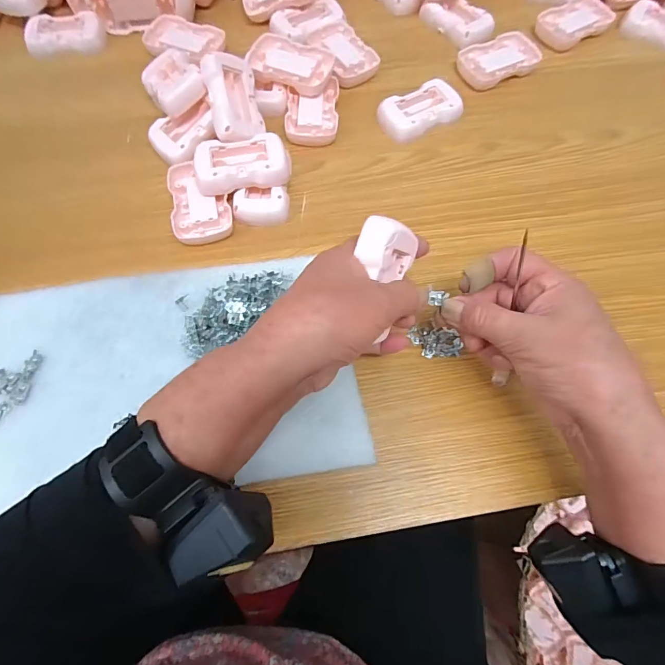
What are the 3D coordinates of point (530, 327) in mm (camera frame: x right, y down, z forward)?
(120, -3, 239)

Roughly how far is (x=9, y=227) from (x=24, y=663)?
49.3 centimetres

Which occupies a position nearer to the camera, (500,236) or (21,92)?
(500,236)

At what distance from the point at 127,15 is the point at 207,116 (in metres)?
0.225

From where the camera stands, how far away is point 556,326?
0.234 meters

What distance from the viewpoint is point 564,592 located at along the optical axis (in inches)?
9.09

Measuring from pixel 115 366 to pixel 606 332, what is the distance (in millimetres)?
351

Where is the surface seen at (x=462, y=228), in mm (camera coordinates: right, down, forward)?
(123, -98, 378)

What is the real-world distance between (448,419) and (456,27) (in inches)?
18.53

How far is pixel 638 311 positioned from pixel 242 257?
1.190ft

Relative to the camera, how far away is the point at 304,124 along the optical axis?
41.4cm

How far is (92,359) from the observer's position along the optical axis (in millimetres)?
323

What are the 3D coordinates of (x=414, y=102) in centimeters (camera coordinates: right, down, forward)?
(8.8, -24.8, 43.0)

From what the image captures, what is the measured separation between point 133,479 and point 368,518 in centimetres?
17.4

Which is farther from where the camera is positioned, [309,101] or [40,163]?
[40,163]

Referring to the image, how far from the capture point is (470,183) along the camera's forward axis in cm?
39.5

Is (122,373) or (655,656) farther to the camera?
(122,373)

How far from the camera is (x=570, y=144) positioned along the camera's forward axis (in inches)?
16.96

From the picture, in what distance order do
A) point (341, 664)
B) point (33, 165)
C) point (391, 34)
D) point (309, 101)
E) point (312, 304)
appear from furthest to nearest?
1. point (33, 165)
2. point (391, 34)
3. point (309, 101)
4. point (341, 664)
5. point (312, 304)

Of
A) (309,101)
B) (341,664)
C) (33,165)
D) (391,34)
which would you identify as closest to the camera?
(341,664)

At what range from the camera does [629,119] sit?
447 millimetres

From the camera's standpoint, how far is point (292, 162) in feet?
1.325

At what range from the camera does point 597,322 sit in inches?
9.01
